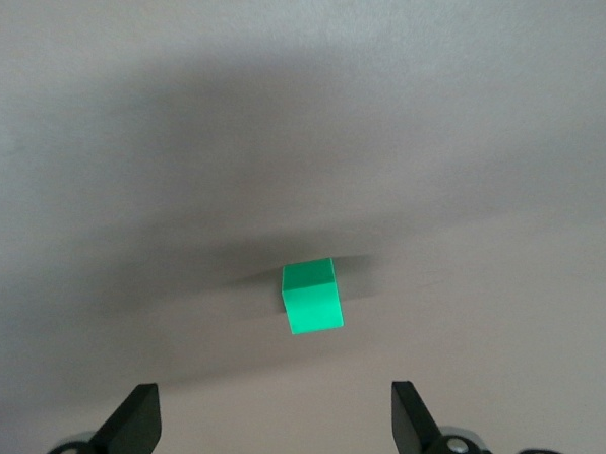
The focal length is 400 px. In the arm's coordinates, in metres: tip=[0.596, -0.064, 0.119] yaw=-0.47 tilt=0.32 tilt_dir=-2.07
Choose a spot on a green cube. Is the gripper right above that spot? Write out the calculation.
Green cube: at (310, 289)
Where the gripper would land: (287, 251)
Offset right in the image ≈ 0.016 m
Offset up in the image ≈ -0.011 m
Image right, in the arm's axes = (cos(yaw), sin(yaw)) = (cos(-0.47), sin(-0.47)) = (0.892, -0.453)
Image up, in the arm's axes = (-sin(yaw), cos(yaw)) = (0.453, 0.892)
Move = offset right * image right + offset up * image up = 0.016 * (0.892, -0.453) + (-0.011) * (0.453, 0.892) = (0.009, -0.017) m
Target = tip + move = (0.596, -0.064) + (0.009, -0.017) = (0.605, -0.081) m
Length of the move = sqrt(0.009^2 + (-0.017)^2) = 0.019 m
Lined up (within 0.02 m)? 0.019 < 0.02, so yes
